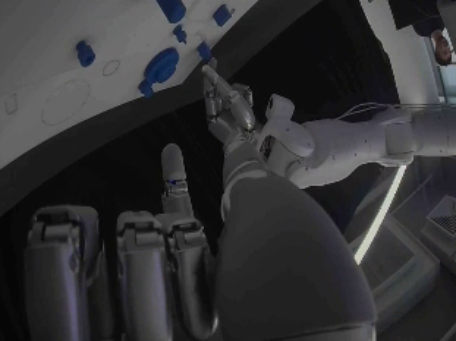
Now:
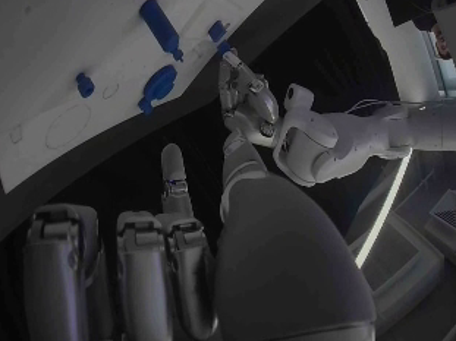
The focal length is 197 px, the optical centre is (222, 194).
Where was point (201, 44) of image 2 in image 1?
[205, 28]
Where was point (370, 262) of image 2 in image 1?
[365, 265]
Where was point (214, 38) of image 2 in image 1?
[219, 23]
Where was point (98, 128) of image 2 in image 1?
[97, 107]
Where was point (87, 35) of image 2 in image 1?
[91, 0]
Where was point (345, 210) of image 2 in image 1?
[343, 211]
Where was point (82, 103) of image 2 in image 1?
[82, 77]
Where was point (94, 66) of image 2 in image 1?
[96, 36]
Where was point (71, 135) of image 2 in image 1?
[68, 112]
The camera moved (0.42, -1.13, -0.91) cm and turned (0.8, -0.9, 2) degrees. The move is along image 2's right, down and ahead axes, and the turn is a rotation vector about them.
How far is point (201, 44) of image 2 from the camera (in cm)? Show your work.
Match in image 1: (205, 28)
Lens distortion: too large to triangulate
Depth by eye: about 29.2 cm
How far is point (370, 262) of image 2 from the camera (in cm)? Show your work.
Match in image 1: (365, 265)
Lens distortion: too large to triangulate
Depth by eye: about 188.4 cm
